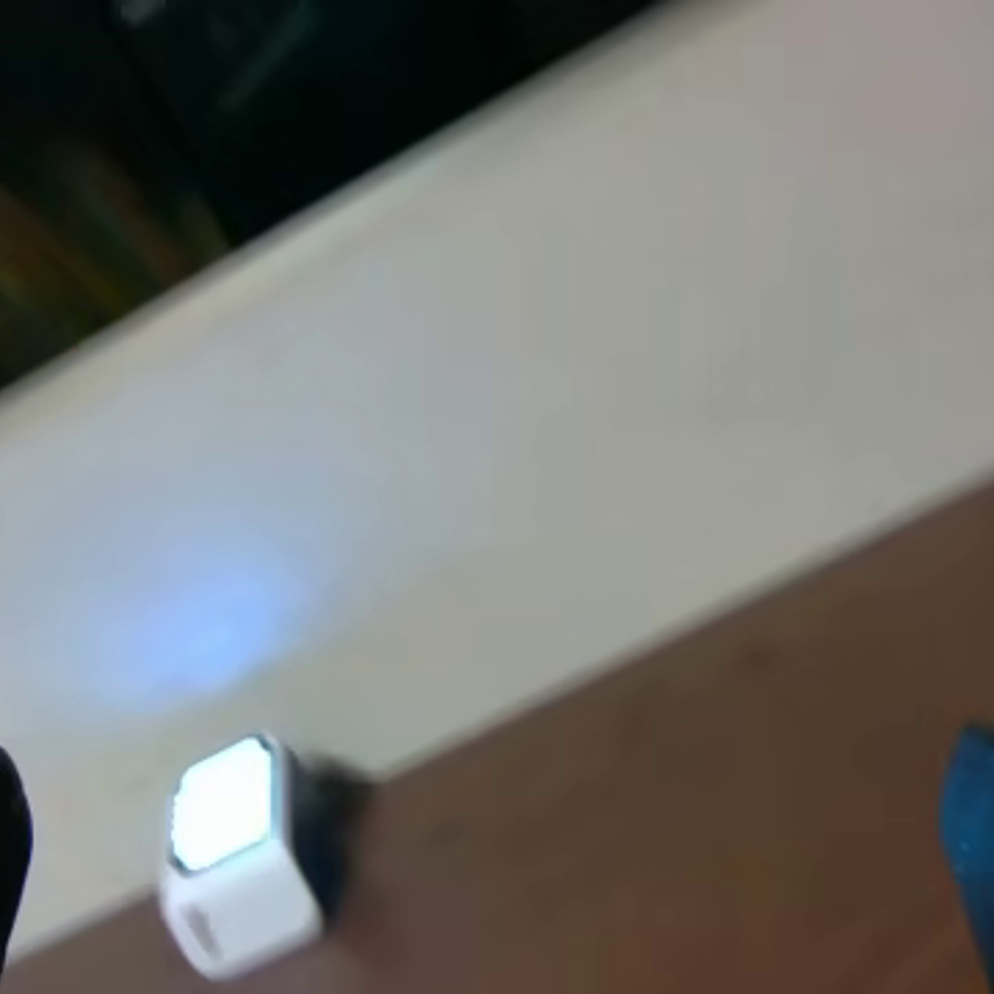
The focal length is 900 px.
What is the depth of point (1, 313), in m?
0.729
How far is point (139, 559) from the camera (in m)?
0.633
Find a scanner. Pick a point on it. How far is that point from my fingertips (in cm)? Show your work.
Where the fingertips would meet: at (465, 822), depth ≈ 9.5 cm
Scanner: at (241, 857), depth ≈ 52.1 cm
Forward = object depth − fingertip depth = 52.1 − 9.5 = 42.6 cm
Right of the fingertips ≈ -13.1 cm
Down from the fingertips ≈ 17.8 cm
Straight-line distance = √(forward² + right² + down²) = √(42.6² + (-13.1)² + 17.8²) = 48.0 cm
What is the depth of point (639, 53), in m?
0.568
